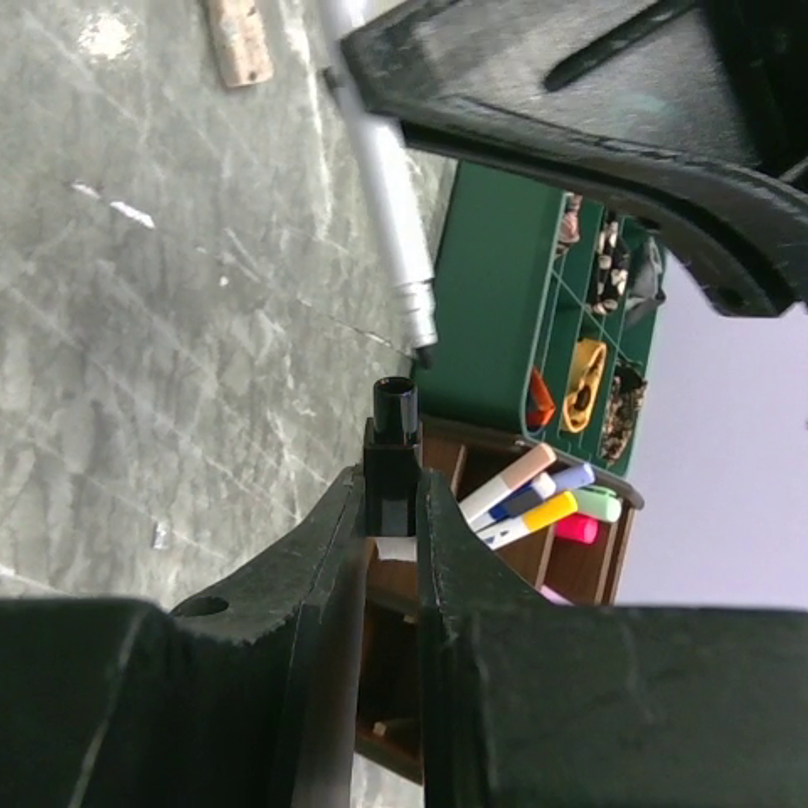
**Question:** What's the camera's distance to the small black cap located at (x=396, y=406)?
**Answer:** approximately 132 mm

